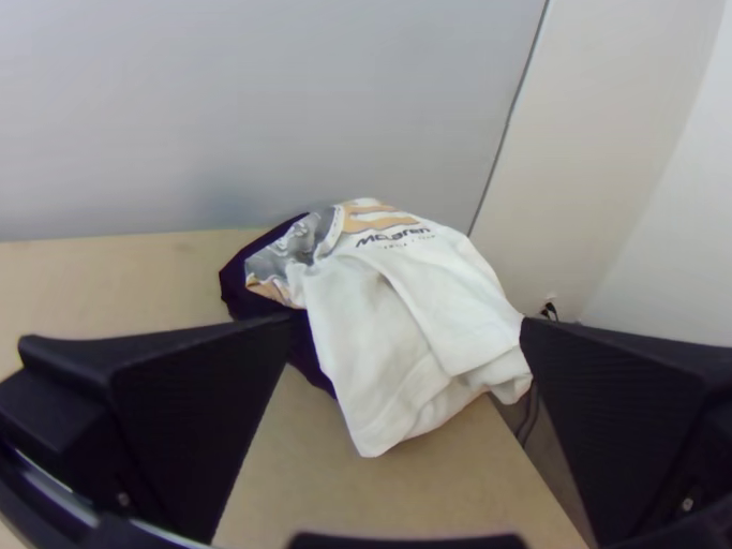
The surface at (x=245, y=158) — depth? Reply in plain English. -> The depth is 52.0 centimetres.
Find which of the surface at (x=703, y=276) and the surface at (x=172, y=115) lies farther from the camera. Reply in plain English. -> The surface at (x=703, y=276) lies farther out.
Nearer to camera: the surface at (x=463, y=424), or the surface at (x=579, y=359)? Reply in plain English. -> The surface at (x=579, y=359), I think.
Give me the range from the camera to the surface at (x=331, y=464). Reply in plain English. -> Depth: 29.8 centimetres.
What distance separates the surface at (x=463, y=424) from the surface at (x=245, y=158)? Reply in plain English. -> approx 46.5 centimetres
